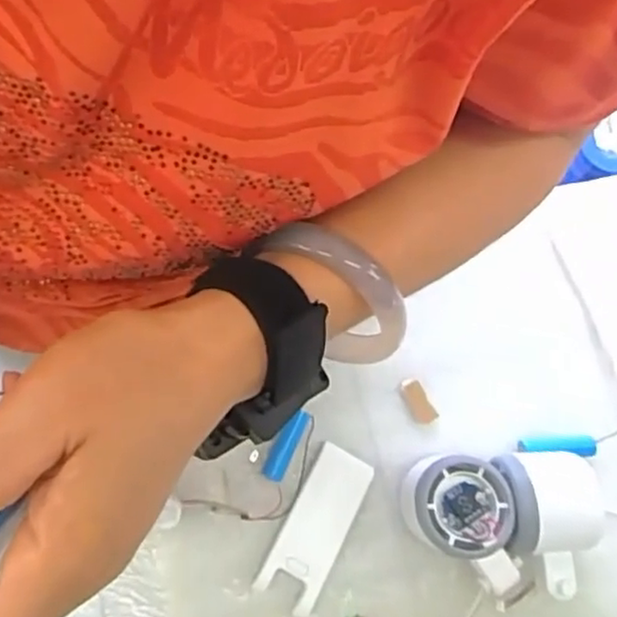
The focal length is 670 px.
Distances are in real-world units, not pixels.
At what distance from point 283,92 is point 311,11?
0.03 metres

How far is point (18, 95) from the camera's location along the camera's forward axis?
7.49 inches

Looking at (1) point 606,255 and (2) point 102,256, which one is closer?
(2) point 102,256

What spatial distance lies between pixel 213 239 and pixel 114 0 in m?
0.09

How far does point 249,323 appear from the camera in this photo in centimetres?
22.7

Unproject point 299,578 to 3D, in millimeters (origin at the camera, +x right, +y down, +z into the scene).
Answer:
(-7, 169, 440)

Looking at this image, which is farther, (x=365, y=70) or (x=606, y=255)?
(x=606, y=255)

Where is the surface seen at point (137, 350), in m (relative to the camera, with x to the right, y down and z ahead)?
(-0.052, 0.013, 0.201)

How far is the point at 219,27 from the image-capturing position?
17.8 cm

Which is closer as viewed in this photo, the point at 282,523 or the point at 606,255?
the point at 282,523

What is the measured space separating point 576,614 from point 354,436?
17.7 centimetres

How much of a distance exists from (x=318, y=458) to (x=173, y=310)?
0.27 meters

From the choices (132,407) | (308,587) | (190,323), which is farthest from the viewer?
(308,587)

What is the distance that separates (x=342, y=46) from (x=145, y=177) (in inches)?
3.08

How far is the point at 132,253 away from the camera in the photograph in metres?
0.23

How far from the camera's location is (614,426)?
19.27 inches

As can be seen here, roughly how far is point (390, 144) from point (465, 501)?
0.28m

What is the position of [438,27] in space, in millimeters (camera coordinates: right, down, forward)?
(38, -82, 193)

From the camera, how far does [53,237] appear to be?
0.761 feet

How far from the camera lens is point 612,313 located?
0.51m

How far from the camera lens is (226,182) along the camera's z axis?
0.21 m

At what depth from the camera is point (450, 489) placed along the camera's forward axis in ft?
1.41

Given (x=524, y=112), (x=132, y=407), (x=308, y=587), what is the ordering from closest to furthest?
(x=132, y=407) → (x=524, y=112) → (x=308, y=587)
